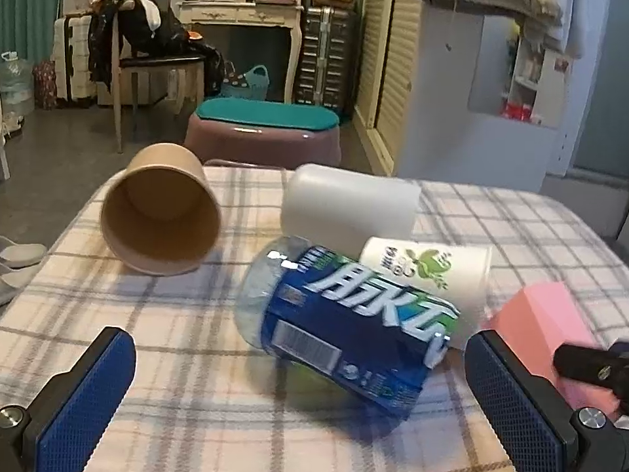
Q: To put the brown paper cup at (158, 219) where the blue-labelled bottle is, should it go right or left in the photo?
A: right
Q: Answer farther or closer: relative to the camera, which way must the blue-labelled bottle move to reach the white cup at (333, 208)?
A: farther
Q: Suppose the fingers open to 3cm. Is the blue-labelled bottle too wide to slip between them?
A: yes
Q: In the frame, is the brown paper cup at (158, 219) to the right or to the left of the white cup at (333, 208)?
A: left
